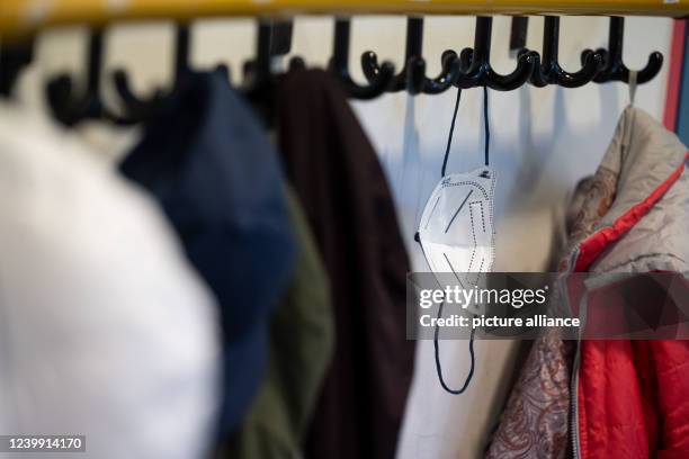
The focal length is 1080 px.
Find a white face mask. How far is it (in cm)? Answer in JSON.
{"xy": [459, 226], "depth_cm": 127.0}
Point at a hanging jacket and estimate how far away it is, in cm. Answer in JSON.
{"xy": [222, 217], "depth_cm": 82.4}
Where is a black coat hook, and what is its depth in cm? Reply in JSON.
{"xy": [149, 105], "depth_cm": 93.9}
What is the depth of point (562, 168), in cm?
141.0
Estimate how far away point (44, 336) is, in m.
0.791
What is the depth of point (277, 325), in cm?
91.1
